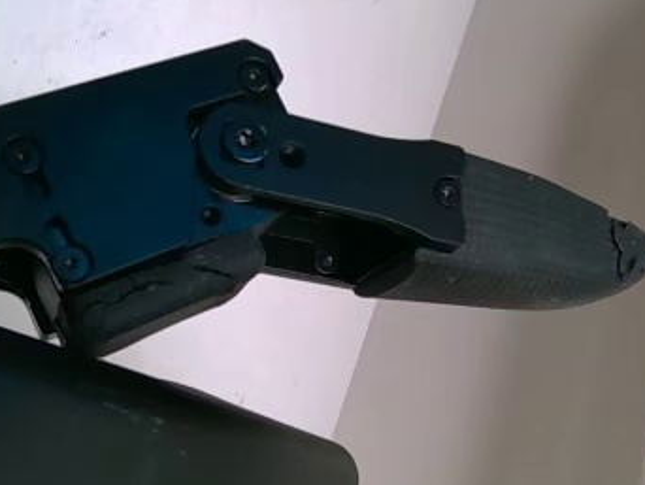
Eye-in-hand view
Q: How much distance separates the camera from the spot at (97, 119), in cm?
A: 8.2cm.
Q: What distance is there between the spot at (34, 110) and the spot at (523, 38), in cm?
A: Looks like 92.9cm.
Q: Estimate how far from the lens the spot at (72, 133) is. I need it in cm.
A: The spot at (72, 133) sits about 8.1cm away.
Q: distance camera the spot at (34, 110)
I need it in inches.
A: Approximately 3.1in.
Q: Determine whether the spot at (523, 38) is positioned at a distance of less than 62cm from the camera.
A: no
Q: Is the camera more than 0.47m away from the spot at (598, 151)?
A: yes
